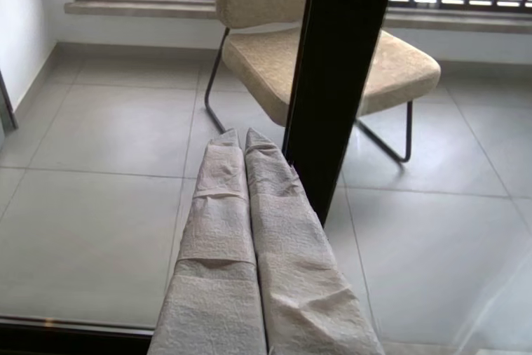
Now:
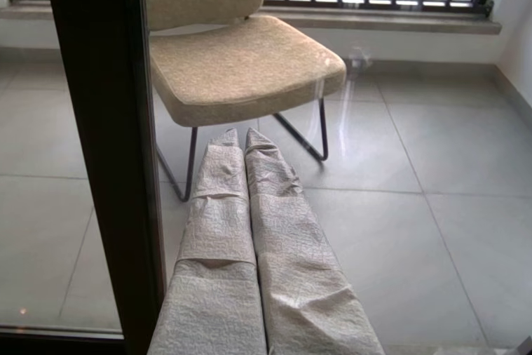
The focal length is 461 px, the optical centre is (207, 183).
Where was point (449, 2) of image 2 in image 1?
[524, 2]
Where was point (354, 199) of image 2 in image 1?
[440, 201]
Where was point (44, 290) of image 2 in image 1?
[141, 288]
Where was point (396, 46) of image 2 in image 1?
[468, 47]
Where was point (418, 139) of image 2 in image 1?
[497, 141]
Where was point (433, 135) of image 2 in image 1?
[511, 138]
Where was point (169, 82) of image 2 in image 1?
[268, 81]
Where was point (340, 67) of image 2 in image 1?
[435, 68]
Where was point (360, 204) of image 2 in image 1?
[447, 206]
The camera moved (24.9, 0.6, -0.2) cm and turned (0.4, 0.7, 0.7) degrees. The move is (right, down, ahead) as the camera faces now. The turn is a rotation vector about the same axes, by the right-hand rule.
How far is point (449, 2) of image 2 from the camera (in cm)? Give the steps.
In image 1: (524, 2)
Lens distortion: small
Corrected for the turn = (524, 2) rotated by (-0.4, -0.7, -0.7) degrees = (513, 3)
Disparity in x = 513 - 449 = 64 px
Pixels from centre = 513 - 207 = 306 px
Depth = (focal length × move right - pixels from centre × move ahead) / disparity = (461 × 24.9 - 306 × (-0.2)) / 64 = (11478.9 - (-61.2)) / 64 = 11540.1 / 64 = 180.3 cm
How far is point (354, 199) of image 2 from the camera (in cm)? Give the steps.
In image 1: (440, 201)
Lens distortion: small
Corrected for the turn = (440, 201) rotated by (-0.4, -0.7, -0.7) degrees = (433, 201)
Disparity in x = 433 - 354 = 79 px
Pixels from centre = 433 - 207 = 226 px
Depth = (focal length × move right - pixels from centre × move ahead) / disparity = (461 × 24.9 - 226 × (-0.2)) / 79 = (11478.9 - (-45.2)) / 79 = 11524.1 / 79 = 145.9 cm
